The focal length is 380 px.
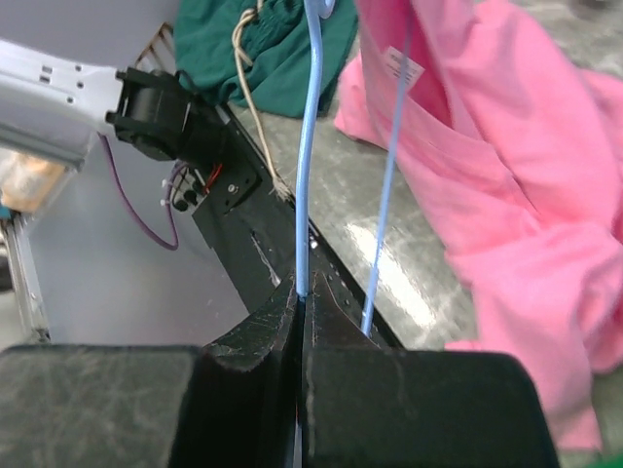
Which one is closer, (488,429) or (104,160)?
(488,429)

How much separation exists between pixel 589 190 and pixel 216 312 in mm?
406

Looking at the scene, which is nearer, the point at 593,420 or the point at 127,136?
the point at 593,420

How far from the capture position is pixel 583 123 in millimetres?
266

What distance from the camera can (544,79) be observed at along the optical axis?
27.5 centimetres

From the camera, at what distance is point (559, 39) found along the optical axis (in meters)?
0.336

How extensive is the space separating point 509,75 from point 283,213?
0.270m

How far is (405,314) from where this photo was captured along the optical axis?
36.2cm

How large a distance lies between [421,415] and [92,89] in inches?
17.81

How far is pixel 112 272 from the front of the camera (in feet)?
2.009

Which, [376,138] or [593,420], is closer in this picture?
[593,420]

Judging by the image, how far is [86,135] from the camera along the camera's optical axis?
71.3 centimetres

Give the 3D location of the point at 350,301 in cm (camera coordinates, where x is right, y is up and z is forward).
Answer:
(3.3, -7.1, 39.3)

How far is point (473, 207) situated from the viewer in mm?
297

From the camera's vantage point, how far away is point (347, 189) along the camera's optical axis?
42.0 centimetres

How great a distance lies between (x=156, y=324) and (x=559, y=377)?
19.11 inches

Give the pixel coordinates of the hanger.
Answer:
(310, 146)

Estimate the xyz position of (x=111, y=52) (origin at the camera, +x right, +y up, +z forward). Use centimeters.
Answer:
(-35.9, 31.1, 65.5)
